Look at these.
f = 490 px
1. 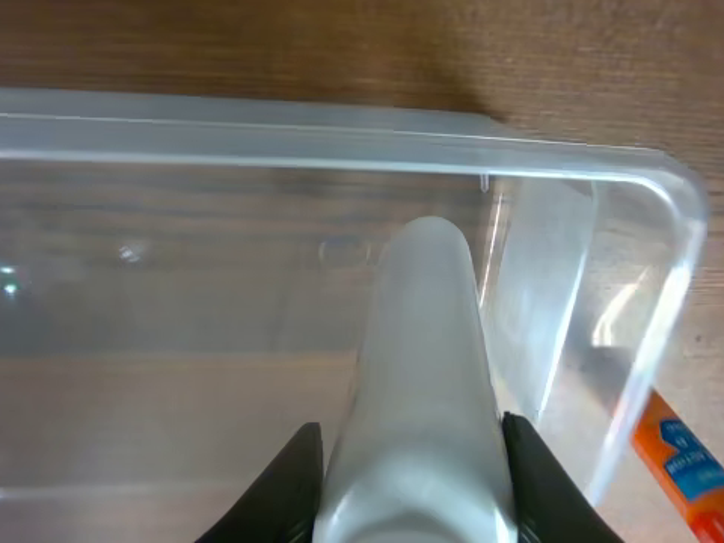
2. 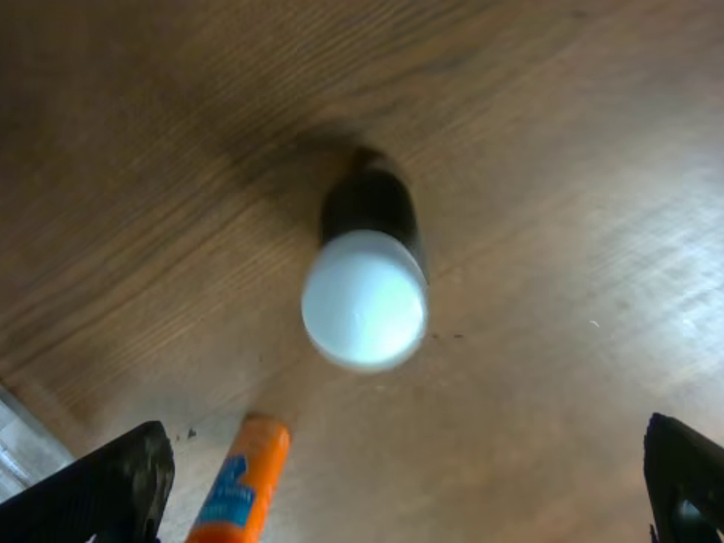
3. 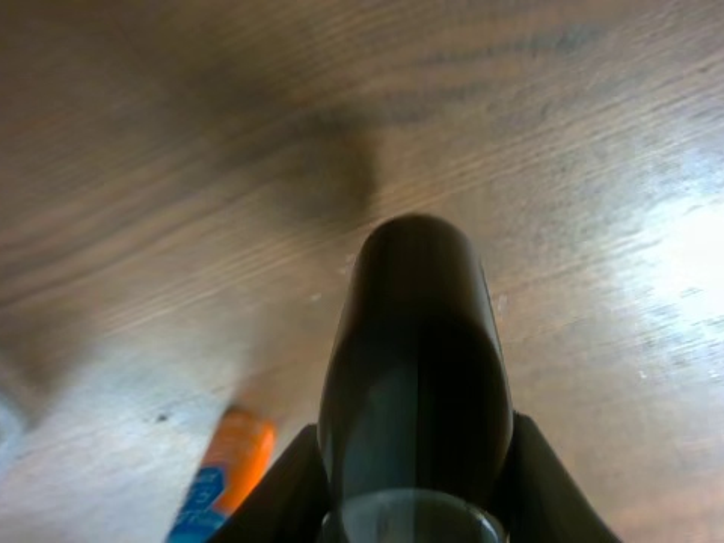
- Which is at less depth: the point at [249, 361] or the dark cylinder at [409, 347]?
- the dark cylinder at [409, 347]
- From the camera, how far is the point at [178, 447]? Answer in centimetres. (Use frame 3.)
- 24.6 cm
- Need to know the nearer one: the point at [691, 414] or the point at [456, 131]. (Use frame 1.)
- the point at [456, 131]
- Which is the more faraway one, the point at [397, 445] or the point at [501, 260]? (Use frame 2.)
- the point at [397, 445]
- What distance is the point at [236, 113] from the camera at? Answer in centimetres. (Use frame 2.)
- 21.1 cm
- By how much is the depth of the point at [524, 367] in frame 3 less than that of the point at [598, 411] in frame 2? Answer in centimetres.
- 4.3 cm
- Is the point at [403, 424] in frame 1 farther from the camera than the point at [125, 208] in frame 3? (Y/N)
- N
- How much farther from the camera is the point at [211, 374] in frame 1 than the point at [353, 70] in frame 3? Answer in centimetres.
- 8.3 cm
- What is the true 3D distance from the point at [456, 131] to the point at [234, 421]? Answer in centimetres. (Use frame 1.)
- 17.6 cm
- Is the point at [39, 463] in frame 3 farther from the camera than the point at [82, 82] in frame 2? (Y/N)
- Y
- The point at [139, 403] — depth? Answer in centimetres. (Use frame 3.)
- 23.3 cm
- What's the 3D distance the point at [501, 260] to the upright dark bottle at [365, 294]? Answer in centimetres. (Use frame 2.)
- 12.7 cm
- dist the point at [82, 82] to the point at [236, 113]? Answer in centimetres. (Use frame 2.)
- 6.6 cm
